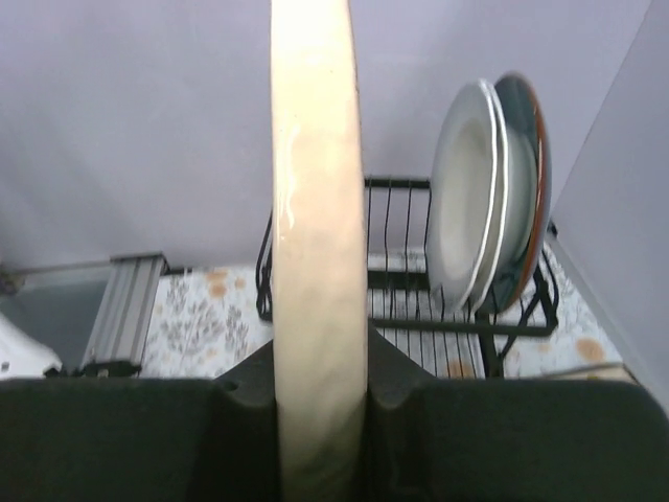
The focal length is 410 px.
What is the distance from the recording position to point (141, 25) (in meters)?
0.483

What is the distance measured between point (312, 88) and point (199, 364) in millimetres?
601

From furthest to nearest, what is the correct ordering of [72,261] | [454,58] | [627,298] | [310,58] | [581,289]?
[72,261], [581,289], [627,298], [454,58], [310,58]

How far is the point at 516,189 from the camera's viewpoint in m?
0.278

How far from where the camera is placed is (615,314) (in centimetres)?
63.1

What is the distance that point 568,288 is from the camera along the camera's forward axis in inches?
26.69

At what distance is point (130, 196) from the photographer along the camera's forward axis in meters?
0.651

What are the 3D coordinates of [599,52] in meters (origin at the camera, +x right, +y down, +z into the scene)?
(0.369, -0.283, 0.566)

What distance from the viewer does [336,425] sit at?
67 mm

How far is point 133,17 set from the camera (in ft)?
1.562

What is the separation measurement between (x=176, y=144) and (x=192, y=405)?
0.626 m

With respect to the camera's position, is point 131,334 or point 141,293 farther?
point 141,293

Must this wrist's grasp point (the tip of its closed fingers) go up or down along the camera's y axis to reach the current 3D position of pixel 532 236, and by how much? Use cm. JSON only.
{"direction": "up", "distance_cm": 3.2}

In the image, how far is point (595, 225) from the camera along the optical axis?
668mm

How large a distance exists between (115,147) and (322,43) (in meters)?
0.616

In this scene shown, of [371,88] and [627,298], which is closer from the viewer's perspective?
[371,88]

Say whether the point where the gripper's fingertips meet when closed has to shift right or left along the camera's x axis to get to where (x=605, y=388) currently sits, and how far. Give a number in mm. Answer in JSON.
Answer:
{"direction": "right", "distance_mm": 24}

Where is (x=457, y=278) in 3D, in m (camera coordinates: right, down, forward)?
(0.107, 0.020, 0.358)

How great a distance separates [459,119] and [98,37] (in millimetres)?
434

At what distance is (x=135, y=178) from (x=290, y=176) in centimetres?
64.5

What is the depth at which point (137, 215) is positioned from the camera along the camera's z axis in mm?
682

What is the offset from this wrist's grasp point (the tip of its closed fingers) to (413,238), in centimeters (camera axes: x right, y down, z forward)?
(14.9, -5.0, 62.1)

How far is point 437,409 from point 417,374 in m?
0.049

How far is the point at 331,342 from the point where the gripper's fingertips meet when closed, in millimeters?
84

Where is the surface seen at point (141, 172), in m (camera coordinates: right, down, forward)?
(-0.294, -0.127, 0.622)

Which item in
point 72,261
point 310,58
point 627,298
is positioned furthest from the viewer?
point 72,261

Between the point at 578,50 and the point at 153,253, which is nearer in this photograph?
the point at 578,50
